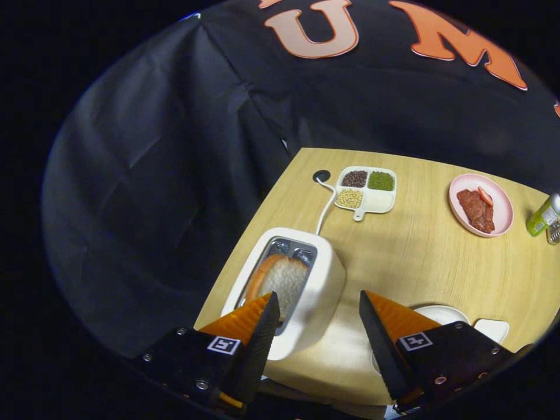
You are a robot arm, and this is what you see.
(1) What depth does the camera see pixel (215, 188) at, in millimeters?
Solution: 842
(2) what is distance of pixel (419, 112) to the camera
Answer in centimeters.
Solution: 38.6
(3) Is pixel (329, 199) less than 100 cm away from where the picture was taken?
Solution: Yep
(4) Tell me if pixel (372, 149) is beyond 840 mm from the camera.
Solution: Nope
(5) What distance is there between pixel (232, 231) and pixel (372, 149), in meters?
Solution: 0.768
